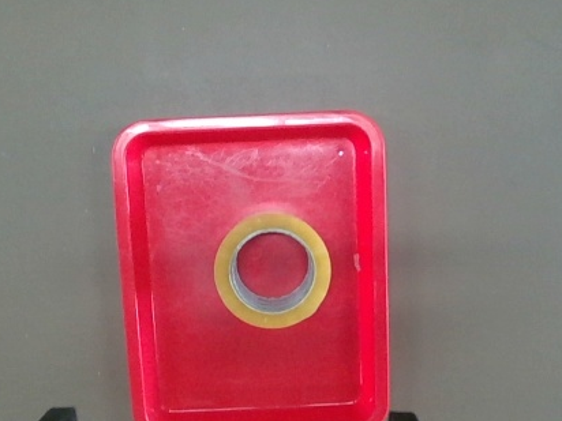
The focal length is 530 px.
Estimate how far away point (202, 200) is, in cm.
54.7
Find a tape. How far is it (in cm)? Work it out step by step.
Position in the image: (273, 312)
Edge pixels: (214, 271), (330, 271)
Size in the image = 330 − 214 = 116 px
True size ≈ 11.1 cm
Depth = focal length × true size / size in the image = 530 × 11.1 / 116 = 50.7 cm
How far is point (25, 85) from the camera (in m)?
0.532
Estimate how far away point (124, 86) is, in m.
0.533
